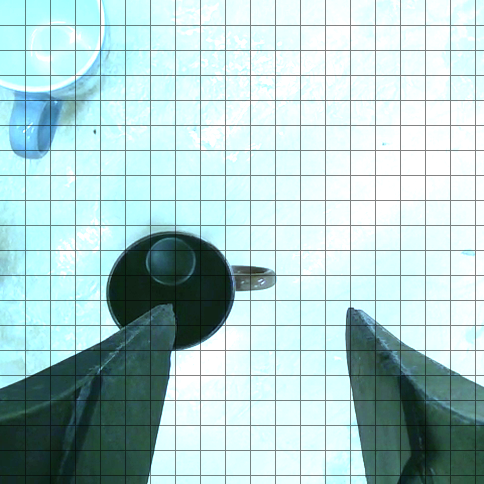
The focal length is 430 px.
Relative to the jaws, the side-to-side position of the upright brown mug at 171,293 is 0.057 meters left.
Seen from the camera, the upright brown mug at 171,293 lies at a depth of 0.253 meters.
